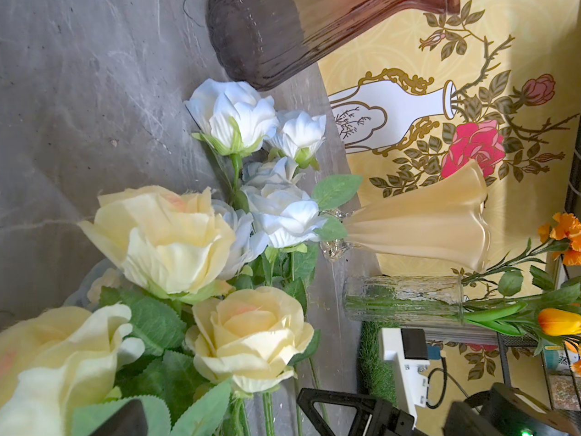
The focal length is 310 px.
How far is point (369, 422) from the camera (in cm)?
28.0
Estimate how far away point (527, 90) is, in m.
0.501
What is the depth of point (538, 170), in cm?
58.0
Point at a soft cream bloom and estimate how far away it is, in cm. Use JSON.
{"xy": [250, 333], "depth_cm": 17.9}
